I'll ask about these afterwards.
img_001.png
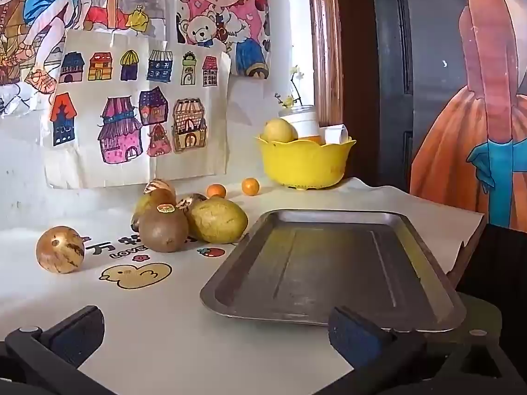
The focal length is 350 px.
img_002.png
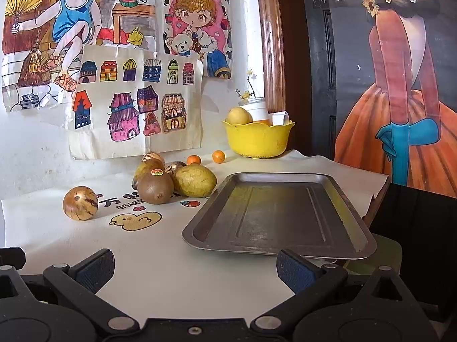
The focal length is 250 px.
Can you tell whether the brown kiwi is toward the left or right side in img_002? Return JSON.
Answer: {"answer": "left"}
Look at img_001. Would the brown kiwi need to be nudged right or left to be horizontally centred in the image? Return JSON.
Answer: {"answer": "right"}
